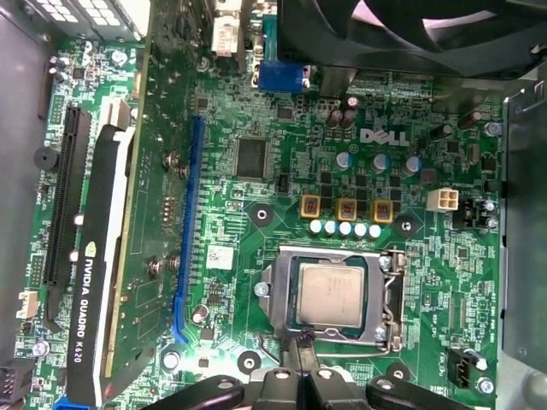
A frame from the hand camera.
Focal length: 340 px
If the cpu @ (332, 293) gets picked up only if it is not farther from the camera than the graphics card @ (102, 255), does the cpu @ (332, 293) get picked up?
no
Scanning the photo from its left edge to its right, does the centre come before or after the fan @ (409, 35)?
before
If the gripper is at the image centre, which way, right or left, must it move in the image to get away from the graphics card @ (102, 255)?
right
For a vector drawn from the cpu @ (332, 293) to the graphics card @ (102, 255) in image coordinates, does its horizontal component point left or right?
left
Suppose the image is mirrored so that its left and right trade places. Is the fan @ (409, 35) then on the left or right side?
left
